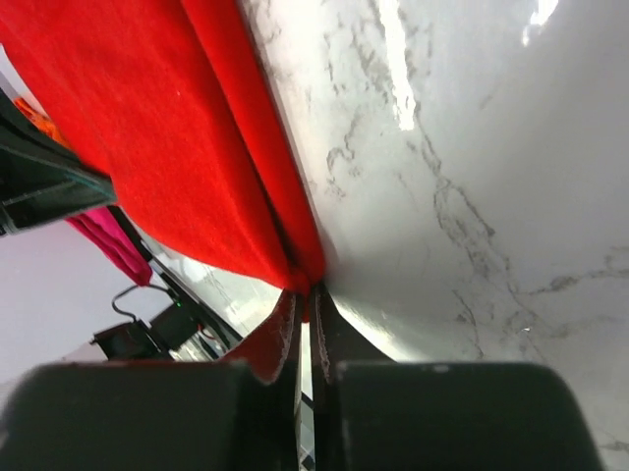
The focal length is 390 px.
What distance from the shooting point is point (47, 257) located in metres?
0.73

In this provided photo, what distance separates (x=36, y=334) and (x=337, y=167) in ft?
2.94

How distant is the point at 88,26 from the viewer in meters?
0.13

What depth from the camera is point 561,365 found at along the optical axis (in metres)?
0.08

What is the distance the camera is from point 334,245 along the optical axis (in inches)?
4.69

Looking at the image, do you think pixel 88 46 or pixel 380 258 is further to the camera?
pixel 88 46

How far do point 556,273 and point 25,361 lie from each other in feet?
3.15

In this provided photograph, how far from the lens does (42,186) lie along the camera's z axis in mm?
275

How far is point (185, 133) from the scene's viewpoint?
4.85 inches

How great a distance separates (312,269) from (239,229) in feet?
0.09

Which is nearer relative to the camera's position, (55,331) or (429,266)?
(429,266)

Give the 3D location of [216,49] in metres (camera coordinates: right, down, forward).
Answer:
(-0.022, -0.042, 0.086)

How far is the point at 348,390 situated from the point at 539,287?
0.05 m

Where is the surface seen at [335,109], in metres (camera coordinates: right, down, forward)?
(0.005, -0.026, 0.080)

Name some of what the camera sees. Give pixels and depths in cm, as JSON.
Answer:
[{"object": "red hem", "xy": [198, 147], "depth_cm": 12.2}]

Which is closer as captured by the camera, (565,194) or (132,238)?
(565,194)

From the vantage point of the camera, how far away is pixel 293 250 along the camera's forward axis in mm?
126

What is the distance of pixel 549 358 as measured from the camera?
79mm
